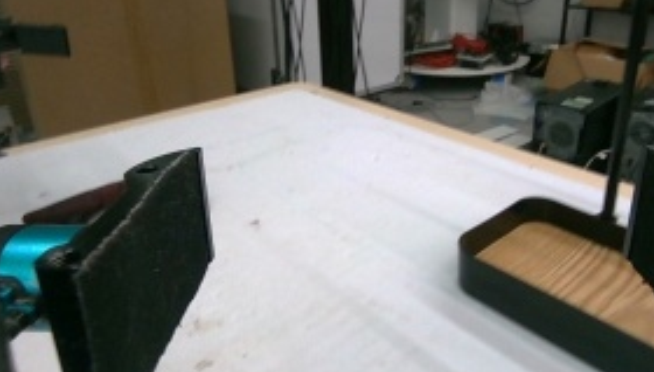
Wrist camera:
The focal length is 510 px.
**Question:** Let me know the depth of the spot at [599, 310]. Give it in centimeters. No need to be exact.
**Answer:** 28 centimeters

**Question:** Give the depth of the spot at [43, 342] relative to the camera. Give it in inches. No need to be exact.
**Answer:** 12 inches

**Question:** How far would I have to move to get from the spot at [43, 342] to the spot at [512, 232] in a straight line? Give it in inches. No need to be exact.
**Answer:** 12 inches

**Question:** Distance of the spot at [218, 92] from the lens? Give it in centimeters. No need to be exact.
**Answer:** 212 centimeters

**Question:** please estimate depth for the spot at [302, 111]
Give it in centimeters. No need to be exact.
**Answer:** 66 centimeters

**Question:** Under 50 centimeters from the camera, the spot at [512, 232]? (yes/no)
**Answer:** Yes

